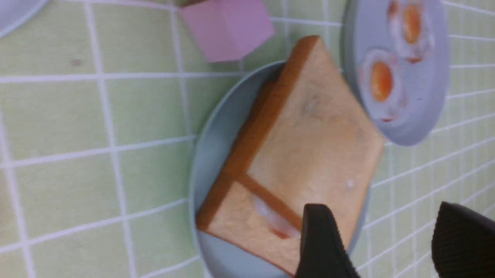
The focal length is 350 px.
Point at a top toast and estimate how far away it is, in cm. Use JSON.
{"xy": [317, 131], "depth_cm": 22.5}
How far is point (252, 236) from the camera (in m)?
0.224
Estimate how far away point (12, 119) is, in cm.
15.9
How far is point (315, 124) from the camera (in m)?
0.223
